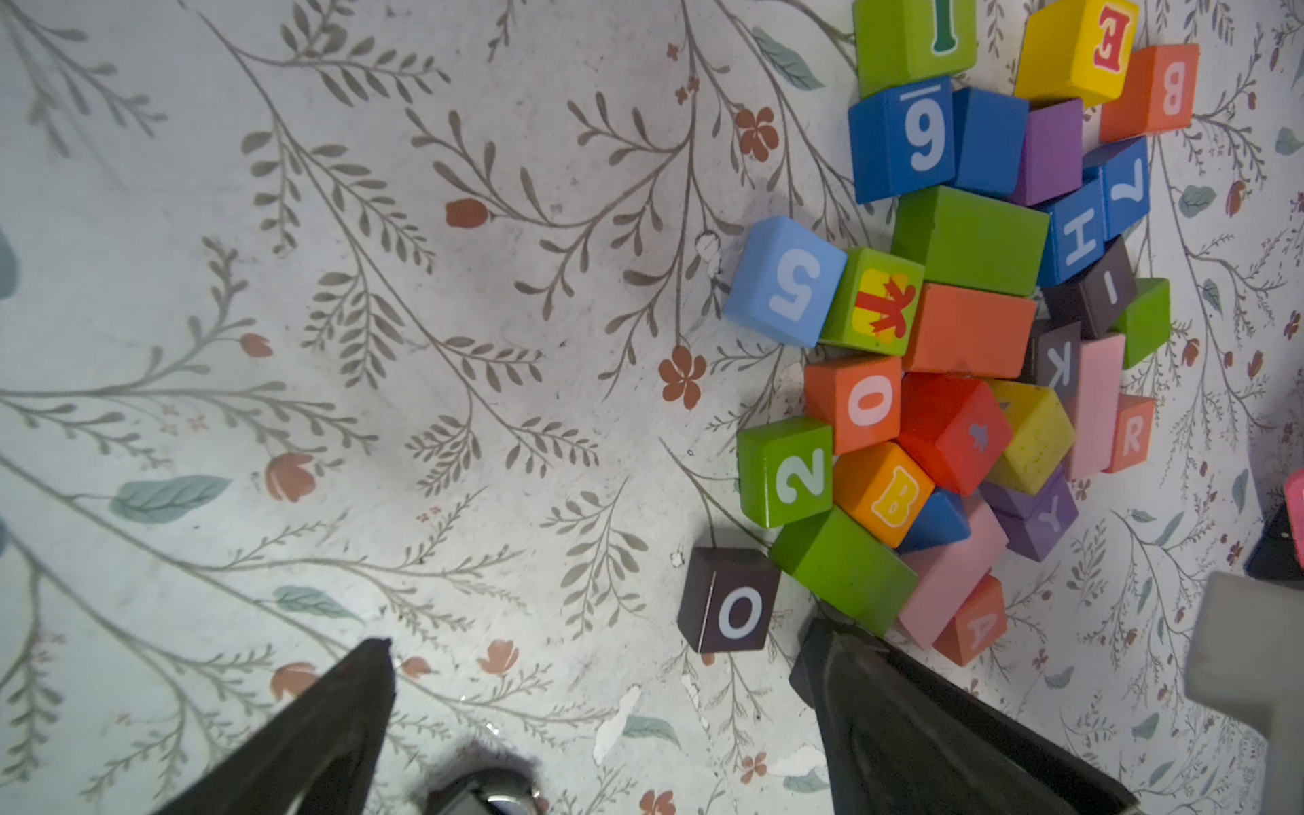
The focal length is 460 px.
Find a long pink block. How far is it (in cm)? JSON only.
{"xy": [953, 567], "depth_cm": 19.0}
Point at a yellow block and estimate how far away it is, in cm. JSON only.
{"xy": [1080, 35], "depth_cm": 15.7}
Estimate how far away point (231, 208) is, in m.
0.104
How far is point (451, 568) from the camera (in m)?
0.137
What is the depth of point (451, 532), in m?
0.135
